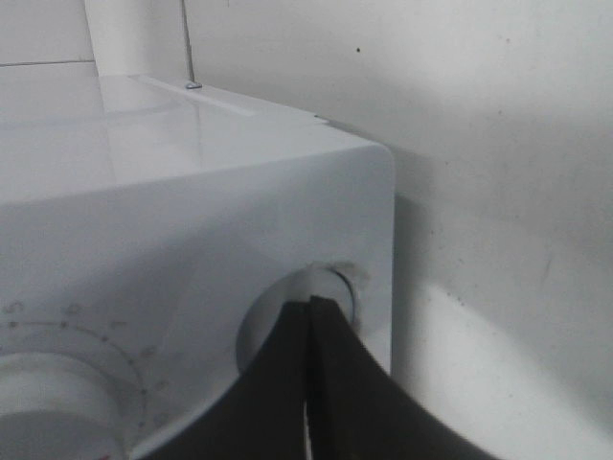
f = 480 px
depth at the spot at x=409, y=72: 137 mm
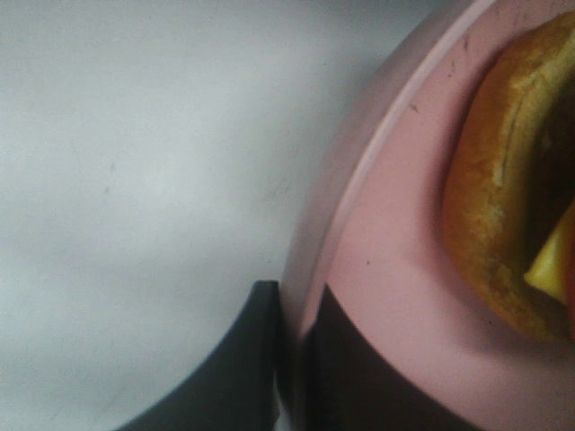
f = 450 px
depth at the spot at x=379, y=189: 111 mm
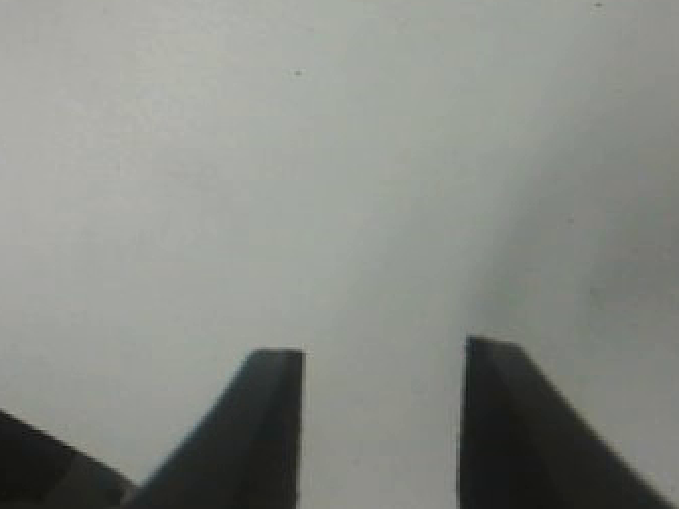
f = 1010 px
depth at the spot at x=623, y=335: 237 mm
